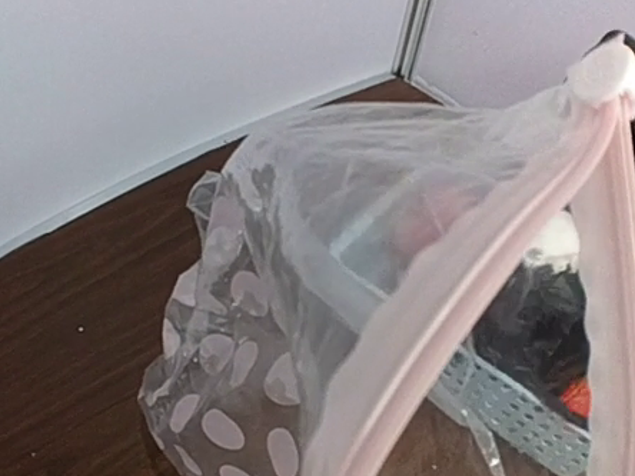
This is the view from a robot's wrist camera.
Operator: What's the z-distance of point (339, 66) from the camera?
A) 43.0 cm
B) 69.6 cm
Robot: B
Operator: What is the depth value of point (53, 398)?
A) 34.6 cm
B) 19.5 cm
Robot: A
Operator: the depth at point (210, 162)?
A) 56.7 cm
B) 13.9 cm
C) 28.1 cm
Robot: A
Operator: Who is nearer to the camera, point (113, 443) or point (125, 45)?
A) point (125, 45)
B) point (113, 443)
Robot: B
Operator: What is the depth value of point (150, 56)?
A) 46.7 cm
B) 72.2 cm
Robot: A
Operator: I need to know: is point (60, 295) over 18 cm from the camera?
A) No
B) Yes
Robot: B
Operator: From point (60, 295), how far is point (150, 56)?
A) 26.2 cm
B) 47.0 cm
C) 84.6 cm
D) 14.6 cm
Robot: A
